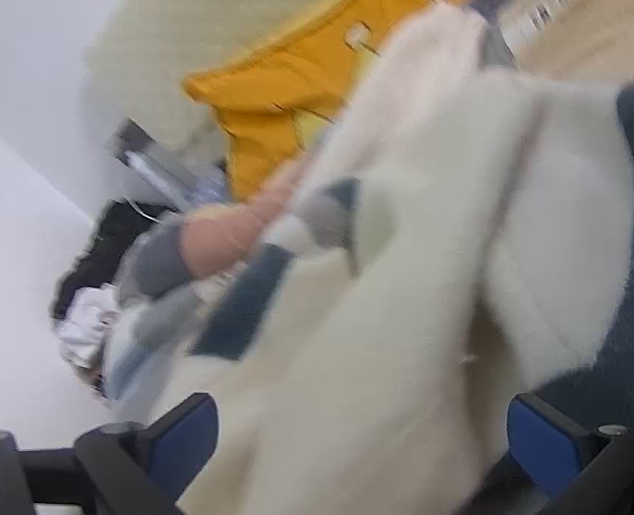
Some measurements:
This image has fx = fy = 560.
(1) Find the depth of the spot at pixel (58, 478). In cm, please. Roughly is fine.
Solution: 8
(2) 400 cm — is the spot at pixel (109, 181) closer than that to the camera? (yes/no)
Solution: yes
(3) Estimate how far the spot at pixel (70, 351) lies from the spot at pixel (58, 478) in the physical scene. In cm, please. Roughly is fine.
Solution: 140
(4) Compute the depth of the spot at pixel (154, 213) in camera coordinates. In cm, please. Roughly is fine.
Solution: 154
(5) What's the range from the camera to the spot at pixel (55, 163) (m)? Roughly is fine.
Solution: 1.62
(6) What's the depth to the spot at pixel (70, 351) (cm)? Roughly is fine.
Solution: 133
